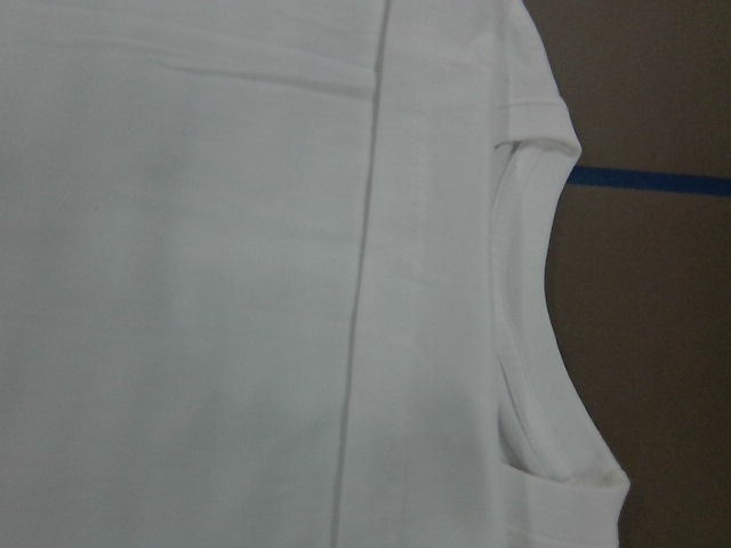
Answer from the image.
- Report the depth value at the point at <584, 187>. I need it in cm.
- 24.8 centimeters
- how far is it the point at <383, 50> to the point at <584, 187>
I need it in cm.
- 11.6 centimeters
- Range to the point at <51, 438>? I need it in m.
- 0.183 meters
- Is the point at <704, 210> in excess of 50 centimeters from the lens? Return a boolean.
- false
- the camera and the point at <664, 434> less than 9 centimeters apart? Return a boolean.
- false
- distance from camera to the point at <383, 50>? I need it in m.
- 0.254 meters
